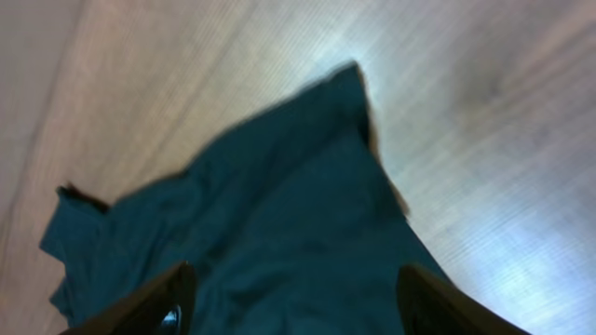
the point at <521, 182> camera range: 9.7 in.
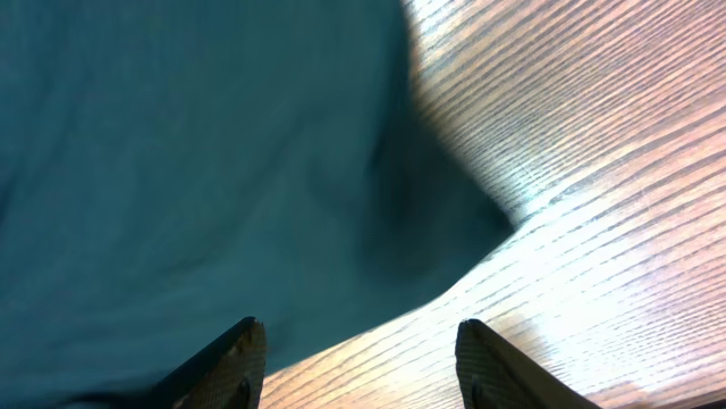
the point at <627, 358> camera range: 9.6 in.
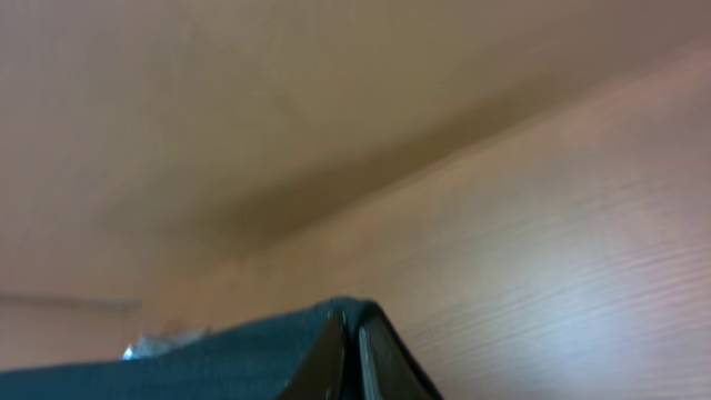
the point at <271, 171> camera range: 23.8 in.
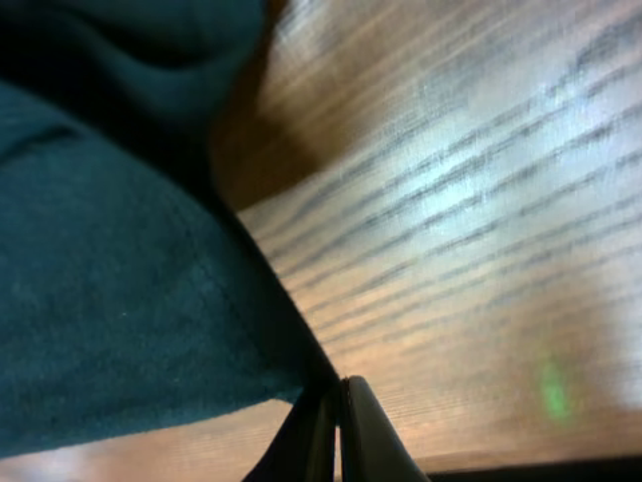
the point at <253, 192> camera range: 5.2 in.
